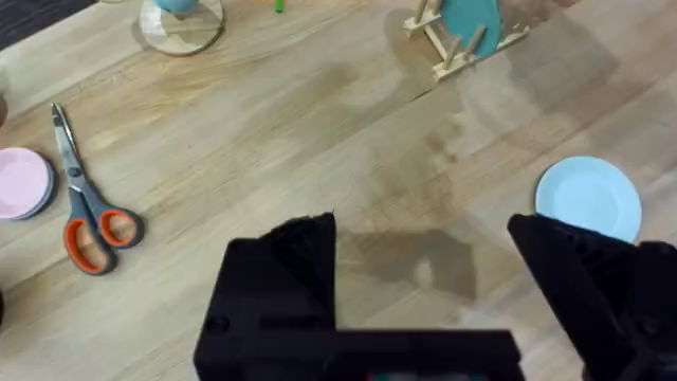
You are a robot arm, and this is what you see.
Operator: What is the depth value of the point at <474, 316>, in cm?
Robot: 40.8 centimetres
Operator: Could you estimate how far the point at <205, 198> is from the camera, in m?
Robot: 0.434 metres
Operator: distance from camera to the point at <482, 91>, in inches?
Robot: 18.1 inches
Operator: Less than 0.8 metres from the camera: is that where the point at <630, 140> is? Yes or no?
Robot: Yes
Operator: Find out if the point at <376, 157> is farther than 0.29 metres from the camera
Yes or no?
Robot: Yes
